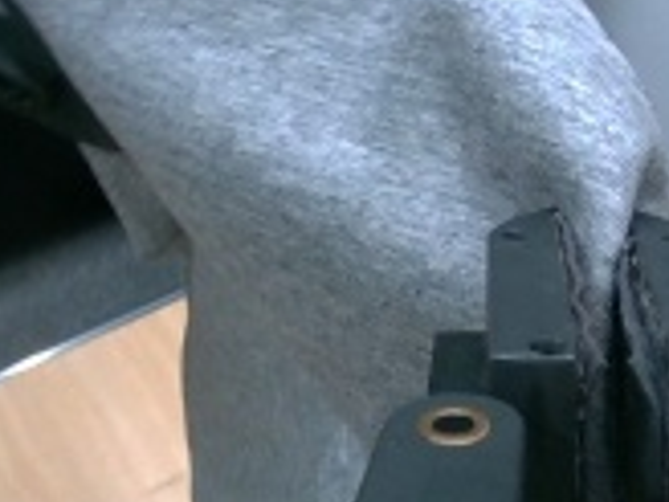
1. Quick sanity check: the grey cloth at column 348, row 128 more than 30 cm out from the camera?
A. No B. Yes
A.
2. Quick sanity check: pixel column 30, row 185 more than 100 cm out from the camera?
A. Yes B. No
A.
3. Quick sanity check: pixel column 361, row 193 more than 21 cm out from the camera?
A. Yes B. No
B.
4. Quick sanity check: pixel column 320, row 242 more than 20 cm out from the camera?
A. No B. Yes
A.
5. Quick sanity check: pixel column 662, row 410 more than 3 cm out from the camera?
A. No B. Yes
B.
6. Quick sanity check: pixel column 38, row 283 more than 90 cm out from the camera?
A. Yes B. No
A.
